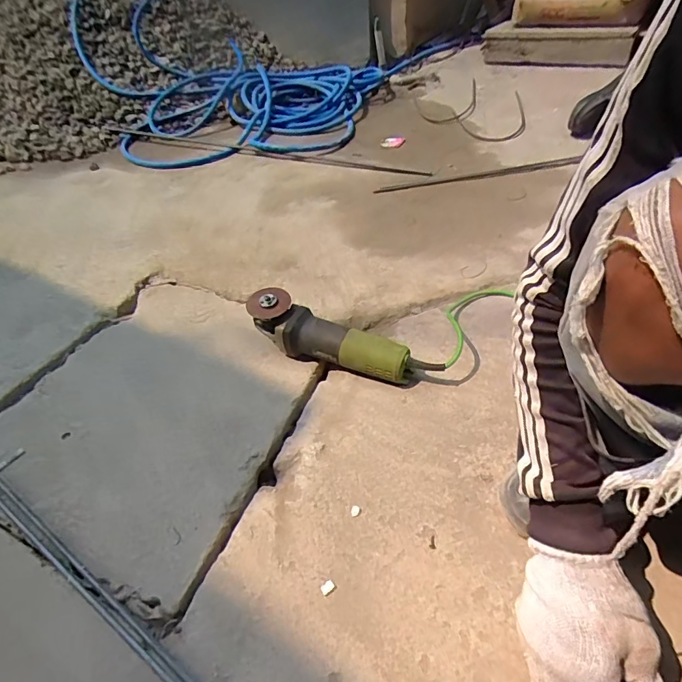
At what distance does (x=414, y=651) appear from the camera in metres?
0.454

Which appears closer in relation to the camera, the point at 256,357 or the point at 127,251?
the point at 256,357

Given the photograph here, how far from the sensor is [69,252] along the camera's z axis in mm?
1124

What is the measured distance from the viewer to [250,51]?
7.211 feet

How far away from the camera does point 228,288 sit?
988 mm

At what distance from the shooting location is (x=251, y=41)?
225.4 cm

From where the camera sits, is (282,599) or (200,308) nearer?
(282,599)

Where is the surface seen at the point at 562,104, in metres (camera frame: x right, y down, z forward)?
(0.738, -0.788, 1.461)

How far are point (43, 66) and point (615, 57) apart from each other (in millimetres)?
1990

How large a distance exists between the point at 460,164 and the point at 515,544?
1125mm

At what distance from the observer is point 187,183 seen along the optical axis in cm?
142.9

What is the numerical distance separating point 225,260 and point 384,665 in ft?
2.862

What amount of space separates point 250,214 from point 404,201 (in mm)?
433

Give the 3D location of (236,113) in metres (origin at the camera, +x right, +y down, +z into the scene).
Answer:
(-0.434, -0.944, 1.822)

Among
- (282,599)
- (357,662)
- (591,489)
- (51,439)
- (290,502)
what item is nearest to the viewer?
(591,489)

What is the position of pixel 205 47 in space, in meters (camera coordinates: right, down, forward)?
(-0.621, -1.347, 2.017)

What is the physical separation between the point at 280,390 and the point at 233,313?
0.254 metres

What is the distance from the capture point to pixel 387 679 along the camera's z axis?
1.447ft

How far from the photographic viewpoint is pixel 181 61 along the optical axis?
6.547ft

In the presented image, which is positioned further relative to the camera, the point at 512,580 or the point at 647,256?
the point at 512,580

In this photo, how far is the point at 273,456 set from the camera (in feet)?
2.193

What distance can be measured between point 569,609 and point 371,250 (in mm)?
809

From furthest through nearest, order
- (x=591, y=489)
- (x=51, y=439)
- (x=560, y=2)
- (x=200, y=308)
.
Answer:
(x=560, y=2)
(x=200, y=308)
(x=51, y=439)
(x=591, y=489)
